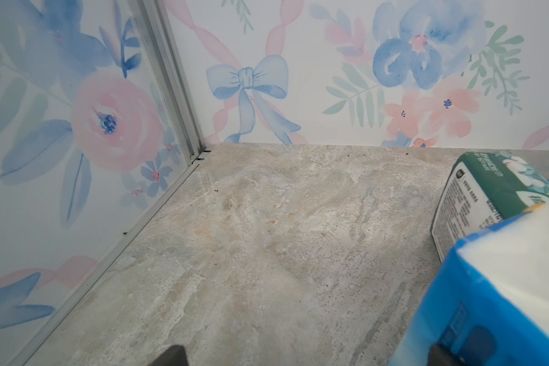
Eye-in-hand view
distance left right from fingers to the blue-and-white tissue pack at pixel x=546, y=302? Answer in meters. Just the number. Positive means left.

-0.061

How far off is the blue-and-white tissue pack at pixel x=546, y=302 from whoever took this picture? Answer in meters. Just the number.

0.065

